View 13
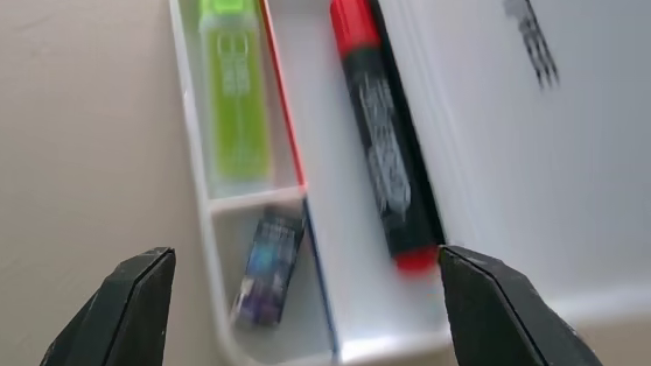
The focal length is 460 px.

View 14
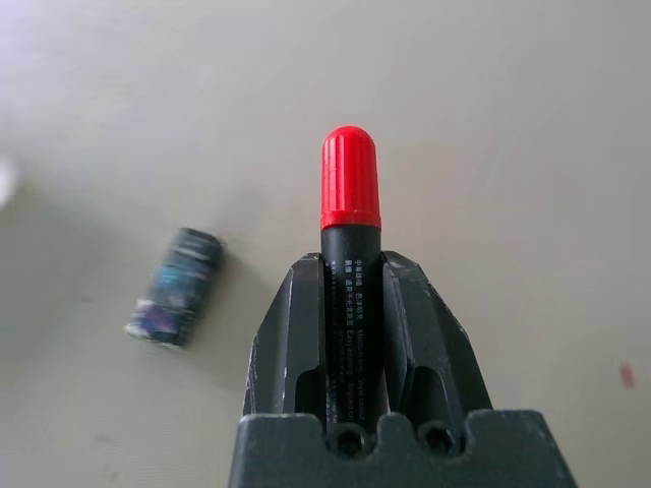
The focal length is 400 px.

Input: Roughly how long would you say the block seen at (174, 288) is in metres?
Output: 0.042 m
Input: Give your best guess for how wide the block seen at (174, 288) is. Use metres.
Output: 0.021 m
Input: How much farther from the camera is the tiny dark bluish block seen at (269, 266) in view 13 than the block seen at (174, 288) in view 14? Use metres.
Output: 0.023 m
